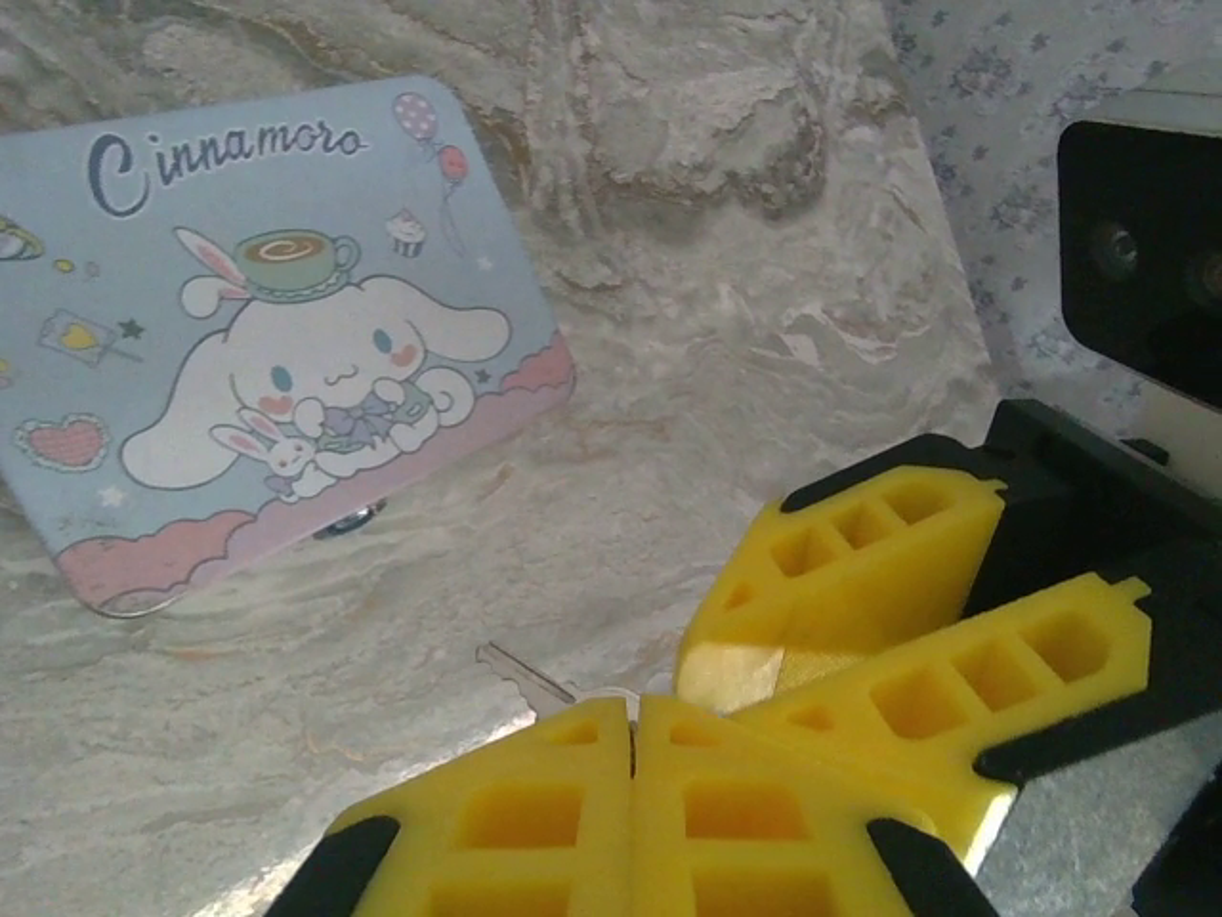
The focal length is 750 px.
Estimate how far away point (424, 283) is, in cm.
25.7
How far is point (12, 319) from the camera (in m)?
0.190
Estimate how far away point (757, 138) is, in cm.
48.5
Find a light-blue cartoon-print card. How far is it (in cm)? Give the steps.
Position in the image: (273, 310)
Edge pixels: (152, 117), (334, 517)
Size in the image = √((334 − 152)² + (517 − 117)²) = 439 px
Real size ≈ 12.7 cm
Depth = focal length × real size ÷ size in the image = 750 × 12.7 ÷ 439 = 21.7 cm
